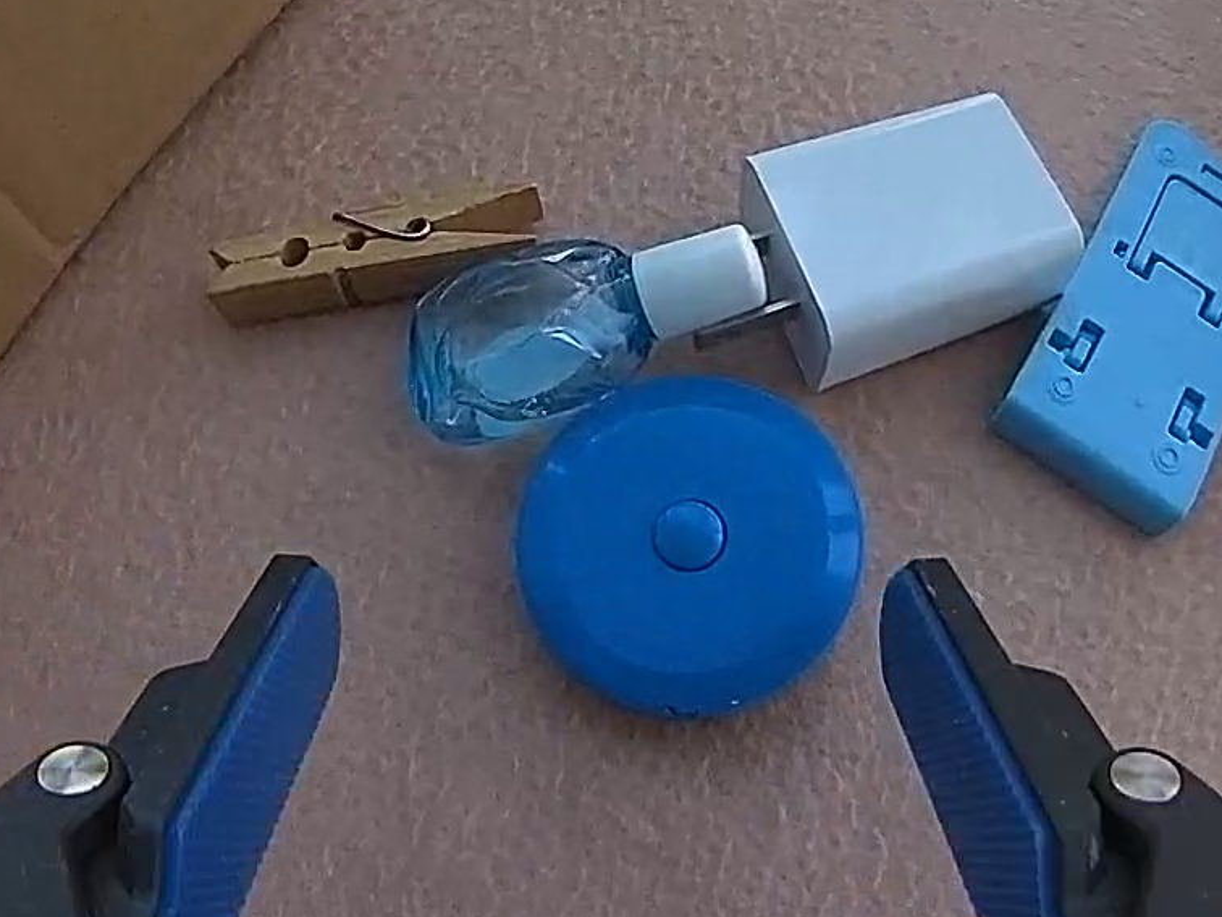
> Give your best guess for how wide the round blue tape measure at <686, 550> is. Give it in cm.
4.9 cm wide.
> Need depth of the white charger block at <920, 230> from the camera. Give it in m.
Maybe 0.145 m.
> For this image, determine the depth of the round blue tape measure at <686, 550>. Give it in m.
0.135 m, roughly.
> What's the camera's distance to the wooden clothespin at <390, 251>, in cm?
16.2 cm.
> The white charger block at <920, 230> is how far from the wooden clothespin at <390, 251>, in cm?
Just about 8.4 cm.
